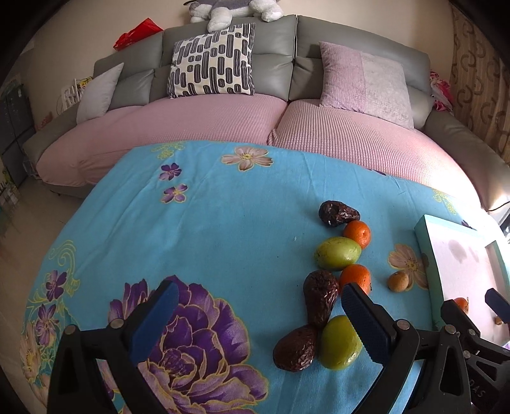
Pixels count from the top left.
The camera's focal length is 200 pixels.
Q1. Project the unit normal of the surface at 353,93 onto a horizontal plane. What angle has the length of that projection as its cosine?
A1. approx. 31 degrees

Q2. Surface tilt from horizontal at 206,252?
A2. approx. 0 degrees

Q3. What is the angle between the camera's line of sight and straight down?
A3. approx. 44 degrees

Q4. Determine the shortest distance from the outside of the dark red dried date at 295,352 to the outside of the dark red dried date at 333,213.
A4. approx. 12.6 cm

